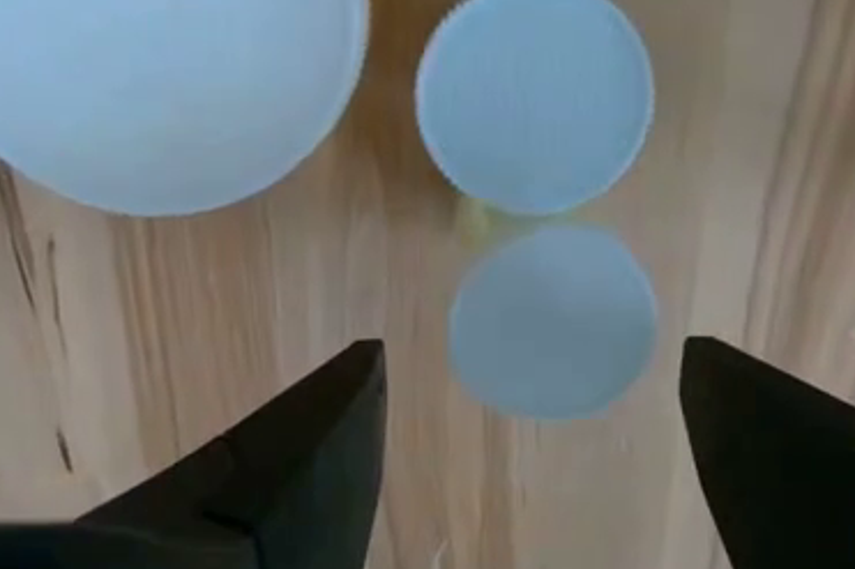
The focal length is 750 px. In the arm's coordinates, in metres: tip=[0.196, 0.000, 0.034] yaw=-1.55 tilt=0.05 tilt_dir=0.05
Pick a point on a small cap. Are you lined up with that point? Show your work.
Small cap: at (554, 319)
Going straight down, the gripper lands at: (550, 367)
Error right in the picture ≈ -0.002 m
Error up in the picture ≈ 0.014 m
Picture right, in the arm's axes = (cos(yaw), sin(yaw)) = (cos(-1.55), sin(-1.55)) = (0.021, -1.000)
Picture up, in the arm's axes = (-sin(yaw), cos(yaw)) = (1.000, 0.021)
Move = error right * picture right + error up * picture up = -0.002 * (0.021, -1.000) + 0.014 * (1.000, 0.021) = (0.014, 0.002) m
Goal = tip + move = (0.196, 0.000) + (0.014, 0.002) = (0.210, 0.002) m
Length of the move = sqrt(0.014^2 + 0.002^2) = 0.014 m
Lined up (within 0.02 m)? 0.014 < 0.02, so yes
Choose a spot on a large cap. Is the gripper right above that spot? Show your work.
Large cap: at (132, 10)
Going straight down, the gripper lands at: (550, 367)
Error right in the picture ≈ -0.044 m
Error up in the picture ≈ 0.050 m
Picture right, in the arm's axes = (cos(yaw), sin(yaw)) = (cos(-1.55), sin(-1.55)) = (0.021, -1.000)
Picture up, in the arm's axes = (-sin(yaw), cos(yaw)) = (1.000, 0.021)
Move = error right * picture right + error up * picture up = -0.044 * (0.021, -1.000) + 0.050 * (1.000, 0.021) = (0.049, 0.045) m
Goal = tip + move = (0.196, 0.000) + (0.049, 0.045) = (0.245, 0.045) m
Length of the move = sqrt(0.049^2 + 0.045^2) = 0.067 m
Lined up (within 0.02 m)? 0.067 >= 0.02, so no
